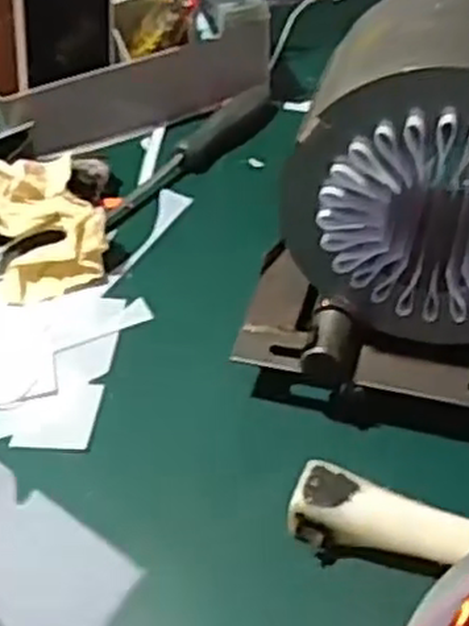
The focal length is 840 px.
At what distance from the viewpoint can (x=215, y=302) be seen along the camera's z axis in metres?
0.54

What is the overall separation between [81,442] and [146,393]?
5.0cm

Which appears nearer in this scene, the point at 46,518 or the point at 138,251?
the point at 46,518

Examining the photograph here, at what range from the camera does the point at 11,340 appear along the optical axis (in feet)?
1.72

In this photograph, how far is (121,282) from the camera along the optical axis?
560mm

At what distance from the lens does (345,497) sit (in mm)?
399

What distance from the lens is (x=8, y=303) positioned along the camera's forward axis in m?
0.55

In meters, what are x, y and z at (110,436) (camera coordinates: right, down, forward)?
(-0.071, 0.071, 0.471)

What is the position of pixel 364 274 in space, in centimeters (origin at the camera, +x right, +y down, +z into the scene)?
(6.6, -1.9, 43.5)

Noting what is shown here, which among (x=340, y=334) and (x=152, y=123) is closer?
(x=340, y=334)

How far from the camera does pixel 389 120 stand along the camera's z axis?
379mm

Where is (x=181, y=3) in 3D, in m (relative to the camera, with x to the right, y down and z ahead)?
(-0.039, -0.220, 0.633)

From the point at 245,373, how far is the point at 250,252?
10.5 cm

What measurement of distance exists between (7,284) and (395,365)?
25.7 centimetres

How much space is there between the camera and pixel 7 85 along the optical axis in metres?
0.63

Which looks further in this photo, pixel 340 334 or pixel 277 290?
pixel 277 290

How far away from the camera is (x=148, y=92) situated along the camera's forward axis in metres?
0.68

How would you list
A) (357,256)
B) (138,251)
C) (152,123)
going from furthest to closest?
(152,123), (138,251), (357,256)

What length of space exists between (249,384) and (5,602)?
0.767 feet

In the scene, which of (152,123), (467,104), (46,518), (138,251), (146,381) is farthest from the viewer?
(152,123)

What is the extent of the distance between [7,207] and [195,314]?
153 mm

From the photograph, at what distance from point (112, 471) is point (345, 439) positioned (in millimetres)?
130

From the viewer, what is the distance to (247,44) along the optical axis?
0.68 m
